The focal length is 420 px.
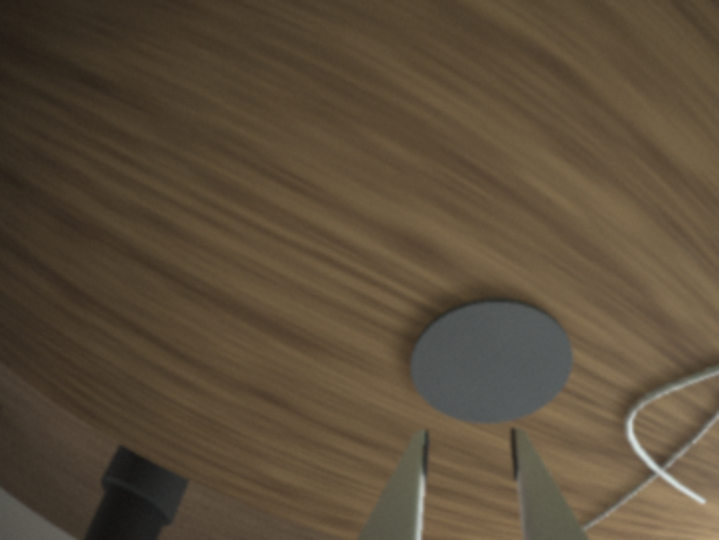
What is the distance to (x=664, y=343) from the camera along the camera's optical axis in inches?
7.00

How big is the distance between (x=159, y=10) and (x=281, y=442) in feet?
0.857

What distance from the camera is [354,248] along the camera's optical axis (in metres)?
0.187

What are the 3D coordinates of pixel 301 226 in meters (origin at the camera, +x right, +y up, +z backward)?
(-0.026, 0.020, -0.187)

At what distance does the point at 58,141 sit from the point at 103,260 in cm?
7.4

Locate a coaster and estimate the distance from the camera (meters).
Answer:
(490,360), 0.199 meters

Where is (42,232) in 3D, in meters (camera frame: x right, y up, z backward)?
(-0.208, 0.031, -0.220)

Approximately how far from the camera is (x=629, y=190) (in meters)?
0.147

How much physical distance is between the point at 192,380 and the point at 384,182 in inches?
7.10

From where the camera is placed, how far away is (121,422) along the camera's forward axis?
304mm

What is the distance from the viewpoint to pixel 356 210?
17.8 centimetres

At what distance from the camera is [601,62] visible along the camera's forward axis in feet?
0.416

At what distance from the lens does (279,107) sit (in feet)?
0.533

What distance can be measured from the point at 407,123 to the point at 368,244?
5.6cm

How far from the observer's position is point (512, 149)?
0.152m
